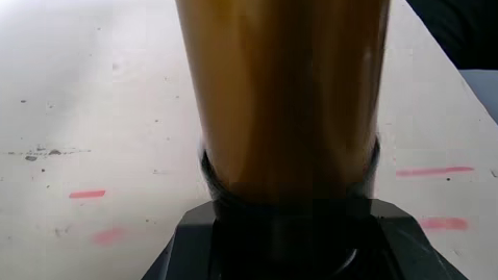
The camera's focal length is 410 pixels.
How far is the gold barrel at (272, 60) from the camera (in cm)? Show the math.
Real size ≈ 2.7 cm
Endpoints: (190, 60), (381, 60)
Apparent size = 381 − 190 = 191 px
Depth = focal length × real size / apparent size = 410 × 2.7 / 191 = 5.8 cm
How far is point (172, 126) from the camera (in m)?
0.142
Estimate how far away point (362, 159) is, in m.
0.064
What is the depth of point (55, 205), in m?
0.119
